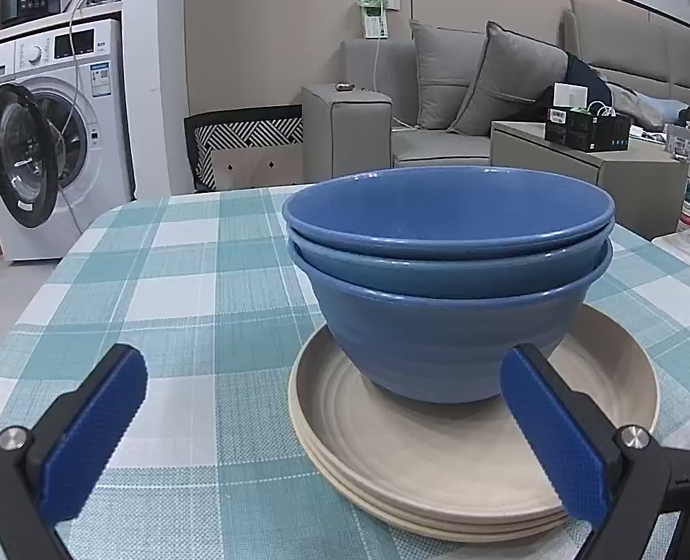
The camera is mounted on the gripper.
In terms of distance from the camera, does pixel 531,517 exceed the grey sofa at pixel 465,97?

No

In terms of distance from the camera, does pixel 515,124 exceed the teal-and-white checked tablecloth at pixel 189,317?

Yes

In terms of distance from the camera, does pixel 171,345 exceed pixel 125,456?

Yes

